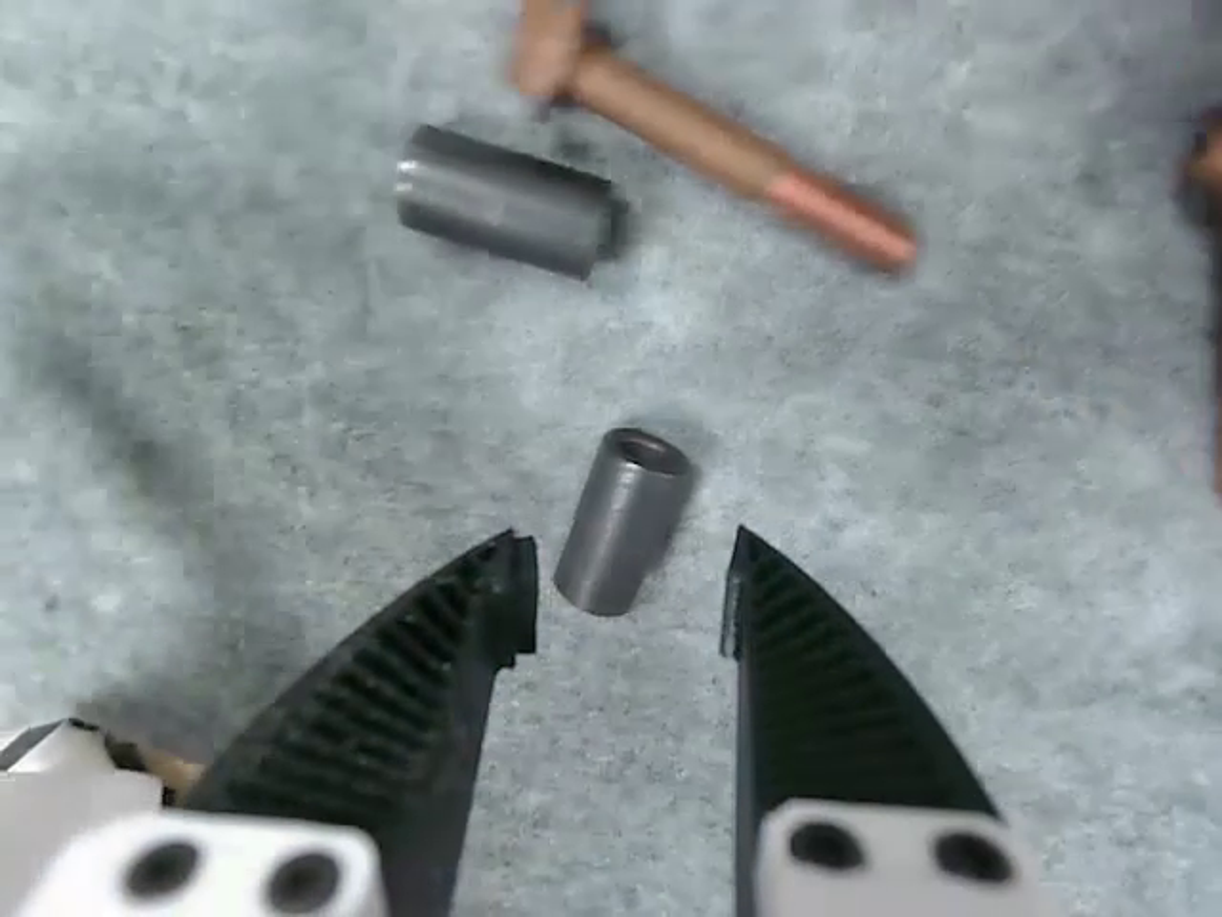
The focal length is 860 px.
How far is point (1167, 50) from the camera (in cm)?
13.5
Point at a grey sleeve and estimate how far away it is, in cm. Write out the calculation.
Location: (623, 522)
Edges: (592, 614), (656, 438)
Span in the image = √((656 − 592)² + (614 − 438)²) = 187 px
Actual span ≈ 3.7 cm
Distance = focal length × actual span / span in the image = 860 × 3.7 / 187 = 17.0 cm
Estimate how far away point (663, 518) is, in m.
0.16
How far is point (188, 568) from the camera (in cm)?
18.8
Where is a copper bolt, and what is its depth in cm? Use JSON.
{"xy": [707, 132], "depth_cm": 13.8}
